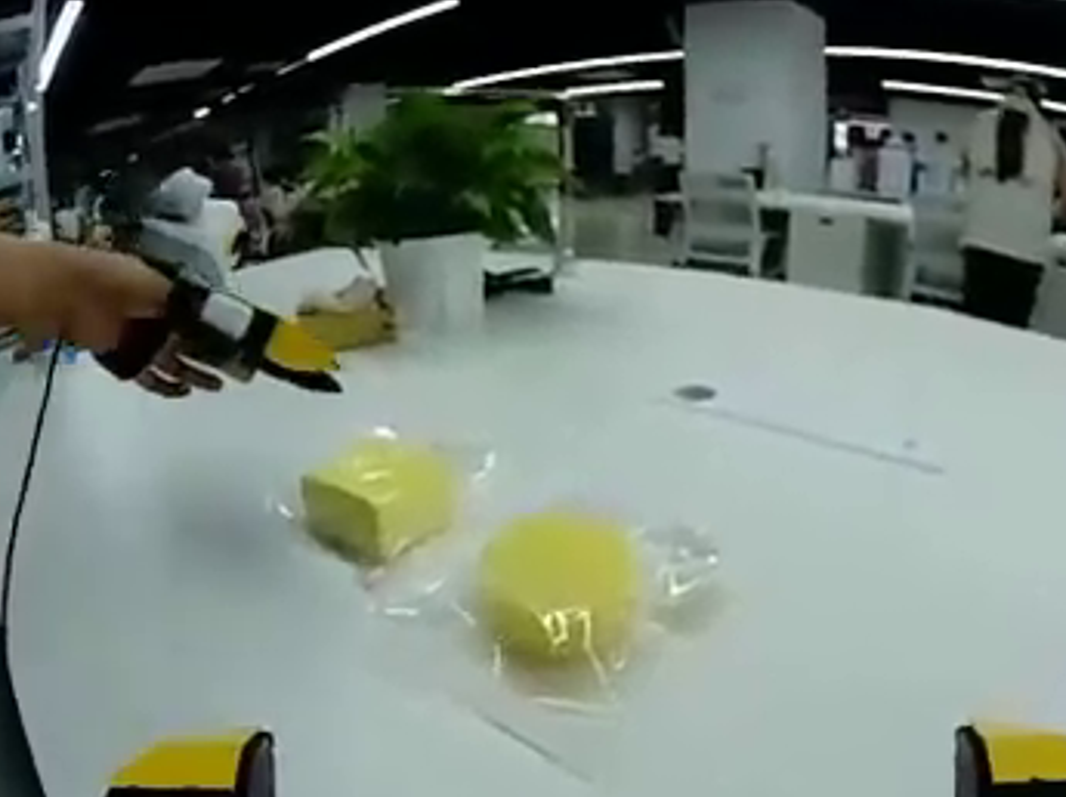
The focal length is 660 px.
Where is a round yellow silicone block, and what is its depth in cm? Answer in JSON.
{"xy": [560, 573], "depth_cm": 31.1}
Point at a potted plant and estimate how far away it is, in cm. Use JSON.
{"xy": [452, 177], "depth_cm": 76.6}
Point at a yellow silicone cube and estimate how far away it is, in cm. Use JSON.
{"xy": [381, 495], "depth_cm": 37.4}
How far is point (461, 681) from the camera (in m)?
0.29
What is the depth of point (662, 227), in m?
5.28
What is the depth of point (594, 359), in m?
0.72
